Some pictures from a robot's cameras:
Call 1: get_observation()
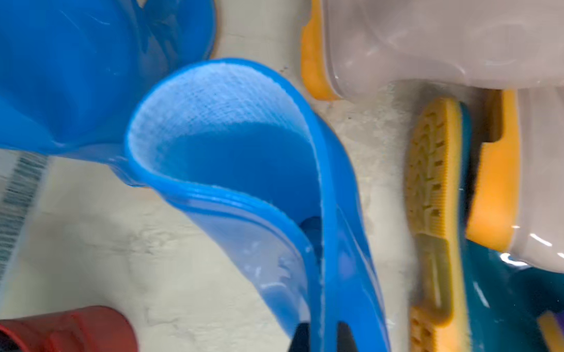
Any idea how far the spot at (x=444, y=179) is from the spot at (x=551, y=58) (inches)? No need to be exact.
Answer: Around 4 inches, point to point.
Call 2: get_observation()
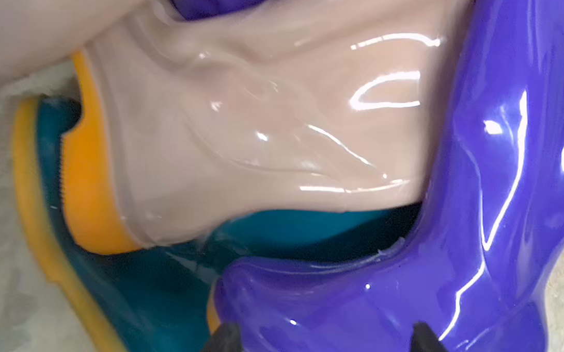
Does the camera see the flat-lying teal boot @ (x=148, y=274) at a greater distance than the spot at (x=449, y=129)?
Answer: yes
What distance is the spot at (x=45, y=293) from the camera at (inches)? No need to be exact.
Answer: Depth: 11 inches.
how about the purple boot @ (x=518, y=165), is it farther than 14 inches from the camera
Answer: no
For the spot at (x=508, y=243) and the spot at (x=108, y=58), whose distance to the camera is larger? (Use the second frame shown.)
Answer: The spot at (x=108, y=58) sits farther back.
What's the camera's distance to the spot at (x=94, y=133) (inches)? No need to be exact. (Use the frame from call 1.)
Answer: I'd estimate 10 inches.
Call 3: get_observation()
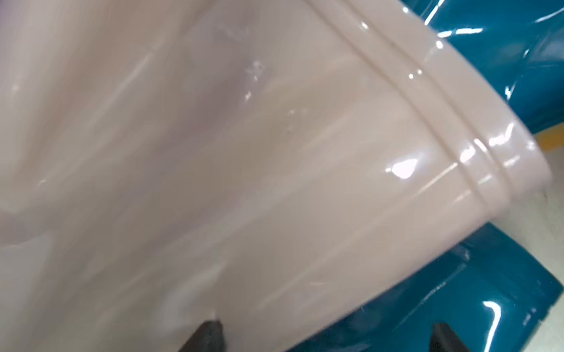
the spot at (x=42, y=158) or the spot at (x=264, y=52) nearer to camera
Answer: Pretty sure it's the spot at (x=264, y=52).
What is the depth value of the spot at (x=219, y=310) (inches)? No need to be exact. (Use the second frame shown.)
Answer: That's 8 inches.
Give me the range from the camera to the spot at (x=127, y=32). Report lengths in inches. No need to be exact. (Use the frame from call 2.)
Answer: Around 9 inches.
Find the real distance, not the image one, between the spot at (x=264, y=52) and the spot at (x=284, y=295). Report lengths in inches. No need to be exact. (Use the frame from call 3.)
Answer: That's roughly 3 inches.
